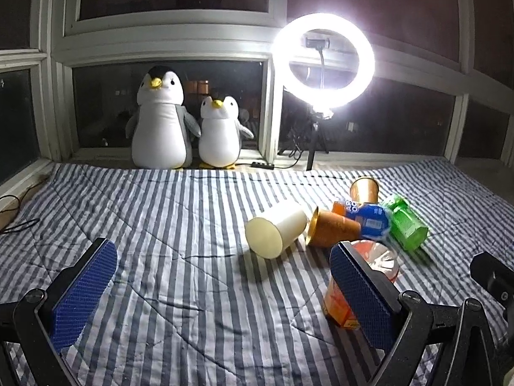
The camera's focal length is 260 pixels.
<question>Roughly how long would you say the white cup near x=275, y=229 is?
A. 11 cm
B. 8 cm</question>
<answer>A.</answer>
<question>Identify the one closer to the camera: the striped blanket near x=193, y=311 or the green bottle near x=409, y=229.
A. the striped blanket
B. the green bottle</question>
<answer>A.</answer>
<question>How far into the scene is the brown paper cup near x=327, y=229, counting from the camera?
A. 82 cm
B. 40 cm
C. 348 cm
D. 169 cm</question>
<answer>B.</answer>
<question>What distance is the white cup near x=275, y=229 from the camera at?
A. 85 cm
B. 26 cm
C. 57 cm
D. 38 cm</question>
<answer>D.</answer>
